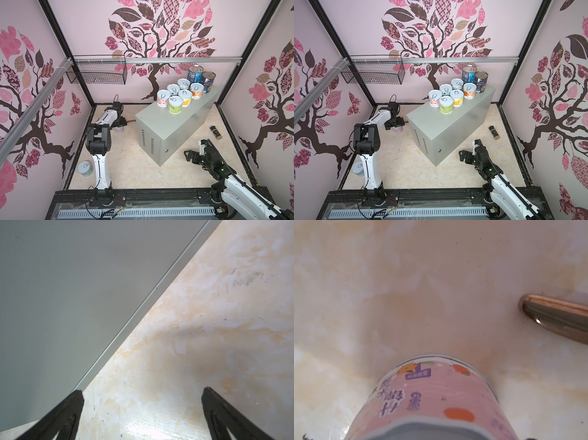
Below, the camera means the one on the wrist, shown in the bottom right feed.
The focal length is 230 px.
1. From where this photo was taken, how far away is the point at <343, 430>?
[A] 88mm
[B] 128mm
B
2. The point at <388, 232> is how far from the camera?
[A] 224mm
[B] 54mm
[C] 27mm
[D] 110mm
D
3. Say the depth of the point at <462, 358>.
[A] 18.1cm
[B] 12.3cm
B
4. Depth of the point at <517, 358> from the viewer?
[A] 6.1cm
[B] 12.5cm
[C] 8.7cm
B
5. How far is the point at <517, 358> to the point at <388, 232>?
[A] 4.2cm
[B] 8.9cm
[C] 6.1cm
B
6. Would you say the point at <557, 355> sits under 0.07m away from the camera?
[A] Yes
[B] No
B
